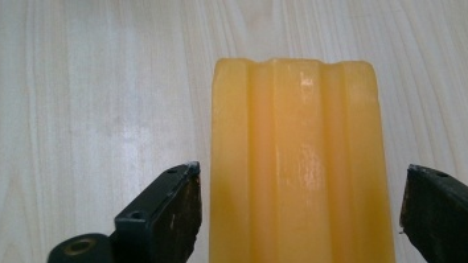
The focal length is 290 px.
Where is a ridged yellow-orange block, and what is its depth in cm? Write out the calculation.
Position in the image: (302, 249)
Opposite edges: (212, 188), (386, 188)
Span in pixels = 386 - 212 = 174 px
Actual span ~ 6.9 cm
Depth = focal length * actual span / span in pixels = 290 * 6.9 / 174 = 11.5 cm
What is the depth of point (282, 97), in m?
0.12
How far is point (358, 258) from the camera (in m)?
0.11
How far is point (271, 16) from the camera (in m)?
0.23
